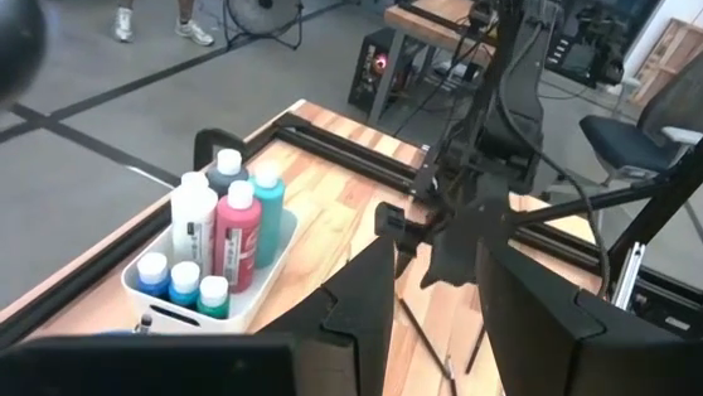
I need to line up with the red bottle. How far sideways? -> 20.2 centimetres left.
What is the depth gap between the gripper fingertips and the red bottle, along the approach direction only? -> 33.5 centimetres.
